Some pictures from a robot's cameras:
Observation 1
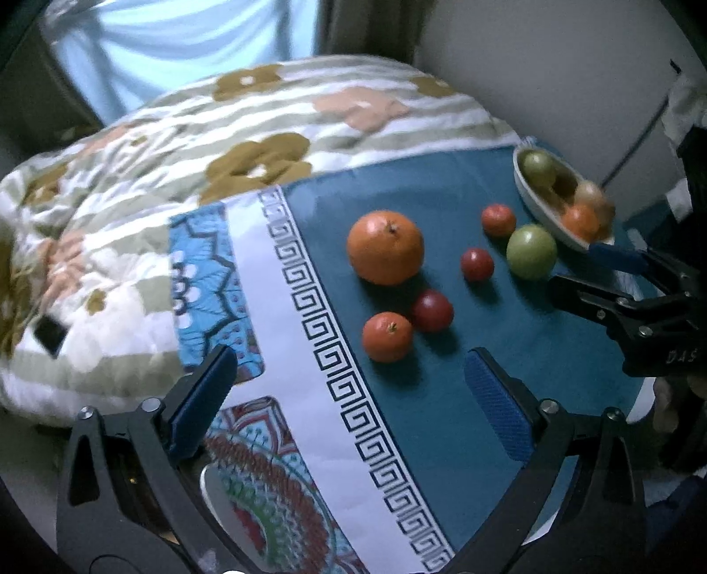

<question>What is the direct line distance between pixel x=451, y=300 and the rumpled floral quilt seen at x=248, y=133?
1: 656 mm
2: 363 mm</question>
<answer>1</answer>
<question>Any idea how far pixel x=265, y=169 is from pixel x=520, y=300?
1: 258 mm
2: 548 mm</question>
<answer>2</answer>
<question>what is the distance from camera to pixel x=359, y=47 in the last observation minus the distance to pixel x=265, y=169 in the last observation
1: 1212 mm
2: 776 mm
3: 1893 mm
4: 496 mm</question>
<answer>4</answer>
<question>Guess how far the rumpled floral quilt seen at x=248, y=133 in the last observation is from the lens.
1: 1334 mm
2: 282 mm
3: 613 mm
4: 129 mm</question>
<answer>3</answer>
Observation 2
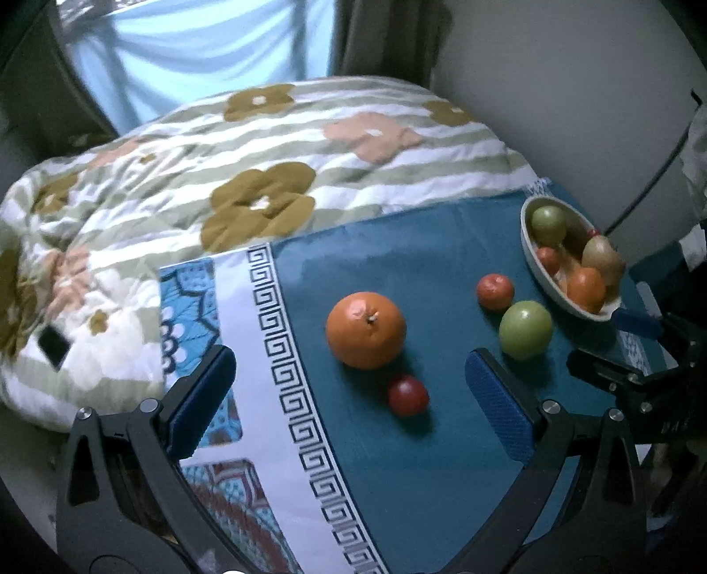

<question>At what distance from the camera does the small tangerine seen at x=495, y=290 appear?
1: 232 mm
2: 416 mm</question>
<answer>1</answer>
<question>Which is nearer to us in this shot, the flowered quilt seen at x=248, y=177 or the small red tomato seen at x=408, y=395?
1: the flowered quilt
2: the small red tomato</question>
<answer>2</answer>
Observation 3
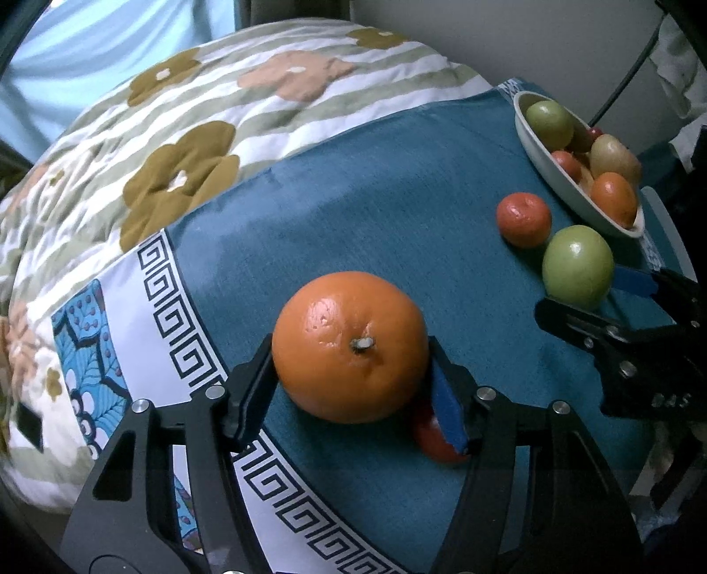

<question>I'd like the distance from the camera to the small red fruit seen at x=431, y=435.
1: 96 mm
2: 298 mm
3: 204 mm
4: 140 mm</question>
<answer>1</answer>
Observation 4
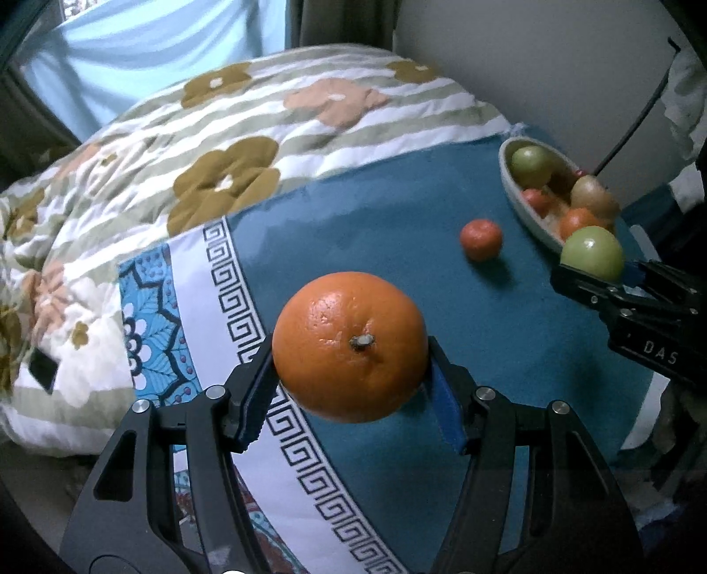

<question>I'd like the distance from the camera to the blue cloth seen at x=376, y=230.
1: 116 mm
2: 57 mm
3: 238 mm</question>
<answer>3</answer>
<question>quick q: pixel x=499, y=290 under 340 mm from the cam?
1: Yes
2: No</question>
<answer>1</answer>
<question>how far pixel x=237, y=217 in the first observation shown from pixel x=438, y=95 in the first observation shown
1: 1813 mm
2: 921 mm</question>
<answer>2</answer>
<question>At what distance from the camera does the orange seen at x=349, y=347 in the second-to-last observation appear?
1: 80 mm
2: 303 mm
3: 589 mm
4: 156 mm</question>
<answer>1</answer>
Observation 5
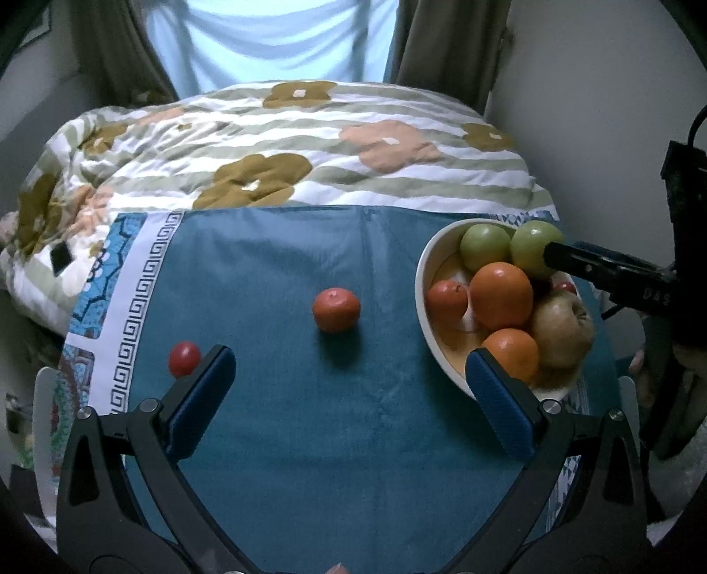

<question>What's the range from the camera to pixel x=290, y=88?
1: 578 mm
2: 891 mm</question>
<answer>2</answer>
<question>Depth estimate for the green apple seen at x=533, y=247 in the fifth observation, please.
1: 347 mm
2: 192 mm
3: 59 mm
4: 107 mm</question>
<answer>2</answer>
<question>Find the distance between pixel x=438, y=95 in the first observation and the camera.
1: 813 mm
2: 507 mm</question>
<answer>1</answer>
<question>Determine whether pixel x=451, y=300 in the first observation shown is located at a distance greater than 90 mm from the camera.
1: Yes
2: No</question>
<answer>1</answer>
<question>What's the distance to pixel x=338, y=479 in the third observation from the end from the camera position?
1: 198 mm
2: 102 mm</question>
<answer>2</answer>
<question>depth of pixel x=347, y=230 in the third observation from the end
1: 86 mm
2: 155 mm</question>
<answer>2</answer>
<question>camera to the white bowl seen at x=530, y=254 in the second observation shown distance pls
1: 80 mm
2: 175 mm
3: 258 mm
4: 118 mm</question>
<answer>3</answer>
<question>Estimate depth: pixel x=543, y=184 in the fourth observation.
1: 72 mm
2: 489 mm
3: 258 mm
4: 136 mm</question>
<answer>3</answer>
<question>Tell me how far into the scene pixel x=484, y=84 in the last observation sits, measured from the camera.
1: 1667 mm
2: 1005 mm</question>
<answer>2</answer>
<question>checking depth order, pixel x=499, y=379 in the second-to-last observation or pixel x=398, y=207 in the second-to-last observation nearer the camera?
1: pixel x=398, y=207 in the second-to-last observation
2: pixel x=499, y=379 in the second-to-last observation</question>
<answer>2</answer>
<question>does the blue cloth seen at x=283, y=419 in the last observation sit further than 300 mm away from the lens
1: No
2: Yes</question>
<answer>1</answer>
